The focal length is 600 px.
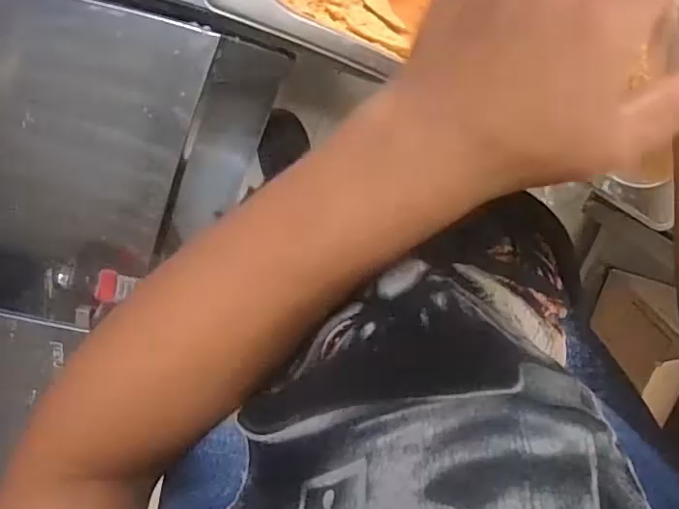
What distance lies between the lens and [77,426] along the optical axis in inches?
9.11

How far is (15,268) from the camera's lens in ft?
1.646

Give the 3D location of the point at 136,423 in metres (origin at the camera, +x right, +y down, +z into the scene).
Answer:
(-0.085, 0.069, 0.230)

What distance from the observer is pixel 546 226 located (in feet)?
1.429

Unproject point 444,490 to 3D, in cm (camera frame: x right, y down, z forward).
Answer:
(2.3, 5.2, 12.2)

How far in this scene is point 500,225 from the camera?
37.8cm

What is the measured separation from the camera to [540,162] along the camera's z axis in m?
0.214

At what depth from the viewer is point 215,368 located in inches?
9.09

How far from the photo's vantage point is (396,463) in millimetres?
141

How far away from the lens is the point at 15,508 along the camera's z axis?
0.745 feet

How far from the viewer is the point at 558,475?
0.125 meters
